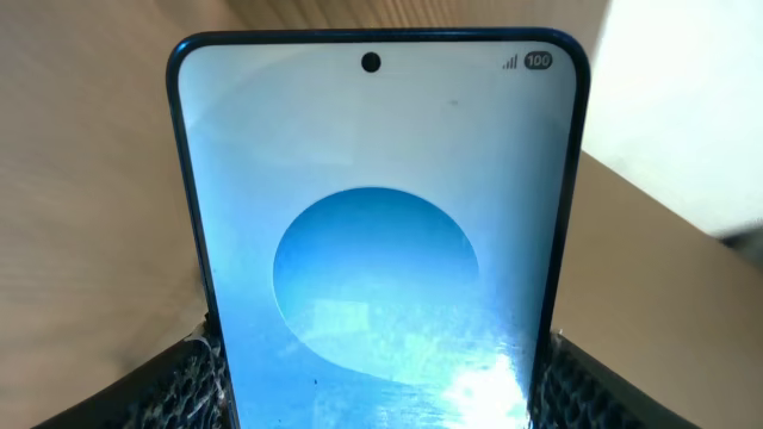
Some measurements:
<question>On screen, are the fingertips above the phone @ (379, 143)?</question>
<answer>No.</answer>
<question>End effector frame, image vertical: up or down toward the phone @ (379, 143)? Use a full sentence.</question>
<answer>It has to go up to point at the phone.</answer>
